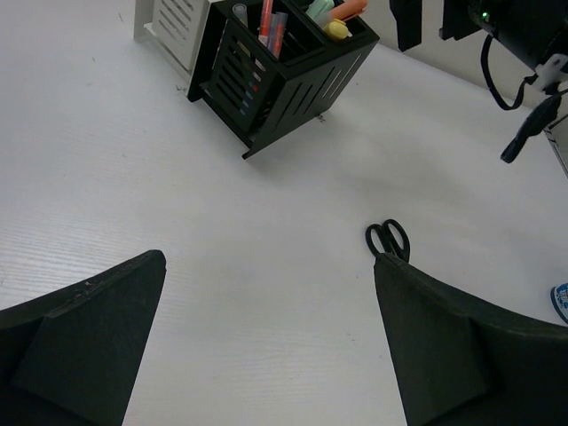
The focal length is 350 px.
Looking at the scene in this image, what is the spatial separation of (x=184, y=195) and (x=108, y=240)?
0.087 m

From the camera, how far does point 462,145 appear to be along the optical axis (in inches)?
24.54

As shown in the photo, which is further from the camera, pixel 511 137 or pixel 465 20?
pixel 511 137

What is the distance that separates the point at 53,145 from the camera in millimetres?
337

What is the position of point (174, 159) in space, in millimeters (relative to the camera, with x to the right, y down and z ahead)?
(-117, -65, 383)

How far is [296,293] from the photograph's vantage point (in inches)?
14.36

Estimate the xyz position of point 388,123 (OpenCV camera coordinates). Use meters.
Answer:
(0.177, -0.155, 0.567)

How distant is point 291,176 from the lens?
0.436 meters

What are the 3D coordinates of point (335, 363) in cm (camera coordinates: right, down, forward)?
(5.4, 14.5, 34.5)

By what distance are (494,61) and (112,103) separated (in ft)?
2.506

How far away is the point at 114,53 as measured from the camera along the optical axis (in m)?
0.418

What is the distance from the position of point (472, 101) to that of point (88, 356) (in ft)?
2.699

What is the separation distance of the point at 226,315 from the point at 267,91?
223mm

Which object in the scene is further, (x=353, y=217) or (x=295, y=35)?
(x=353, y=217)

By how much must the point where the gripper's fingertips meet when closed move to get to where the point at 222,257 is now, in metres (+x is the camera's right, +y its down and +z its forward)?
(-0.053, 0.023, 0.202)

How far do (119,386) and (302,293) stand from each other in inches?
10.60

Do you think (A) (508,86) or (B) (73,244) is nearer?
(B) (73,244)

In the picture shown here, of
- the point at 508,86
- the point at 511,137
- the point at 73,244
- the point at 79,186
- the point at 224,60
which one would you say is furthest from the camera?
the point at 508,86

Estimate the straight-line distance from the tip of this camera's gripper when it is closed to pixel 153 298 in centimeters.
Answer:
4.9

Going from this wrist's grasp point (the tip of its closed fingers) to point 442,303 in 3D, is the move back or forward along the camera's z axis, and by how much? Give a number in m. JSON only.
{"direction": "back", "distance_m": 0.061}

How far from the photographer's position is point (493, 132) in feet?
2.265

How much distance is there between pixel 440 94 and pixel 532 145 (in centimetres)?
24.5

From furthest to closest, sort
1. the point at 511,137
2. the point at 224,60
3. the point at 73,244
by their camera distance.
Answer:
1. the point at 511,137
2. the point at 224,60
3. the point at 73,244

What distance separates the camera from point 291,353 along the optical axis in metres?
0.333

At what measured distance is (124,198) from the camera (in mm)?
340

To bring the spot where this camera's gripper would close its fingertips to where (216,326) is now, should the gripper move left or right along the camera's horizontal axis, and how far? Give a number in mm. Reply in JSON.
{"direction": "left", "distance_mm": 53}

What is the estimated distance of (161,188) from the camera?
36.0 cm
